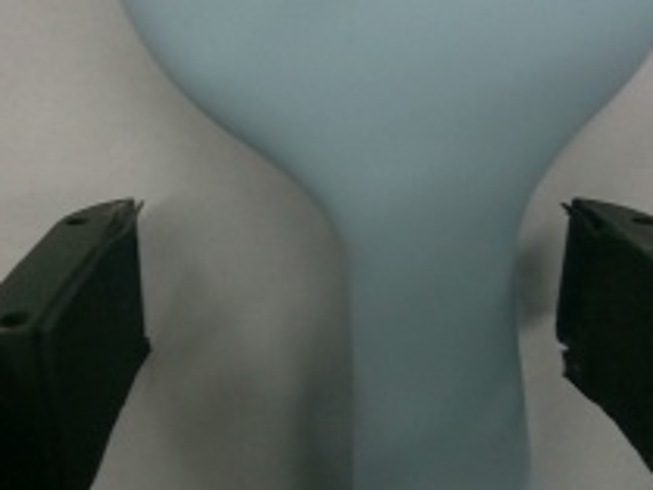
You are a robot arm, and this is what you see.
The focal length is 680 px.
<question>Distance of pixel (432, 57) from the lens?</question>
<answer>Around 2.7 in</answer>
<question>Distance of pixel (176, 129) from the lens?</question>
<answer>Around 4.3 in</answer>
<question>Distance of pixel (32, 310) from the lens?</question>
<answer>Around 2.5 in</answer>
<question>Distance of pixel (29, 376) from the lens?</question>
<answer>Around 2.4 in</answer>
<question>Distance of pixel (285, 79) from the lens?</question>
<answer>Around 2.7 in</answer>
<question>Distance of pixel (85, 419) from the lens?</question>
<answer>Around 2.7 in</answer>
